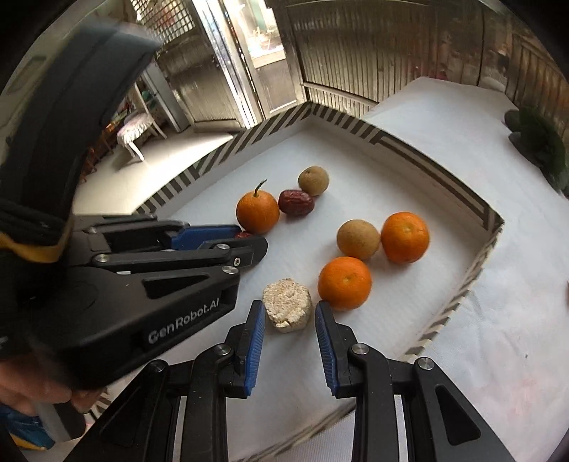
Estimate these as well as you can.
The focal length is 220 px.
Grasp planning: width of the small brown fruit at x=313, y=180?
2.2 cm
Where along the depth axis is the small brown fruit at x=313, y=180, counting from the camera?
16.0 cm
